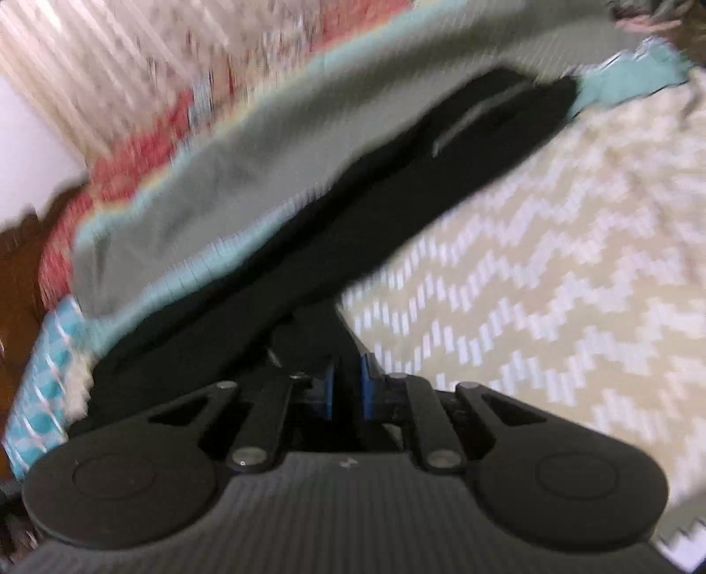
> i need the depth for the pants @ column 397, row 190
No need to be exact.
~0.27 m
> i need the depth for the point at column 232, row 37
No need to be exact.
~0.86 m
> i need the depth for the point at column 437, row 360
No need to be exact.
~0.18 m
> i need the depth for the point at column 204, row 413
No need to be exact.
~0.07 m
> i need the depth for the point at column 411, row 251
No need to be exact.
~0.24 m
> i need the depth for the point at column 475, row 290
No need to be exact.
~0.19 m
